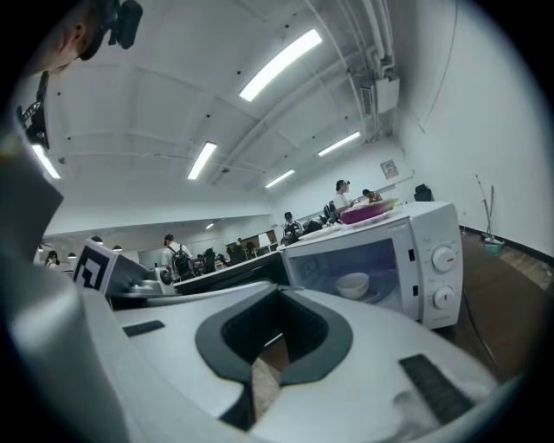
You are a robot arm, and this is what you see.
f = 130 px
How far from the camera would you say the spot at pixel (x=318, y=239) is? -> 0.34 m.
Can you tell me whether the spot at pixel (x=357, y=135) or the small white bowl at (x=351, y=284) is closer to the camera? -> The small white bowl at (x=351, y=284).
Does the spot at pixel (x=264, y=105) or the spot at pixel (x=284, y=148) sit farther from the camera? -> The spot at pixel (x=284, y=148).
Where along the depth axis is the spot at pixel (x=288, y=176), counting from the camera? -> 4.97 m.
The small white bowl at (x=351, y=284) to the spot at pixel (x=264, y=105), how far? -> 3.18 m.
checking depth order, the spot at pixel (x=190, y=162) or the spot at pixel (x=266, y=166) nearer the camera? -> The spot at pixel (x=190, y=162).
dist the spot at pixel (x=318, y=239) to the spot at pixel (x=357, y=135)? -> 3.87 m.
